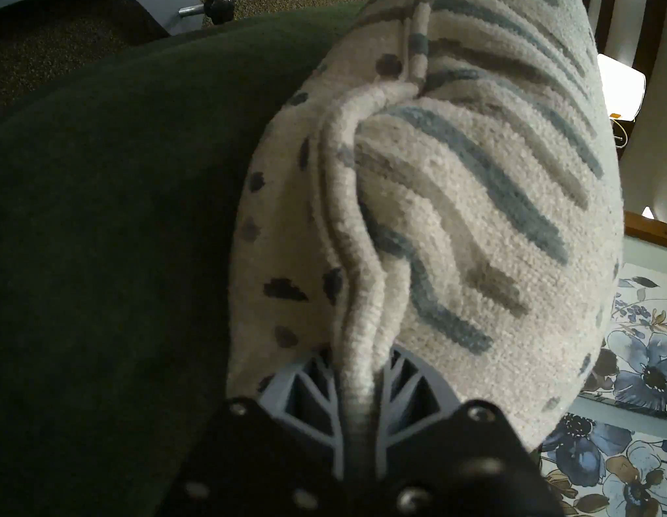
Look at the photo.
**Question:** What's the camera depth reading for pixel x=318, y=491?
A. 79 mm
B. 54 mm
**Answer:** B

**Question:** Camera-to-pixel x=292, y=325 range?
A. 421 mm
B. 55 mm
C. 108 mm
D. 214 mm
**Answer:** C

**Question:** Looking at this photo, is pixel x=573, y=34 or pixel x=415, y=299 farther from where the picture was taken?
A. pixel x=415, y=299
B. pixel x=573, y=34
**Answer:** B

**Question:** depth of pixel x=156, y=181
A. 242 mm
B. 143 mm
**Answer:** B

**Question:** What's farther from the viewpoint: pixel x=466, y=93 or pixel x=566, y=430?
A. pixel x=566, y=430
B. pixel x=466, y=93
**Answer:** A

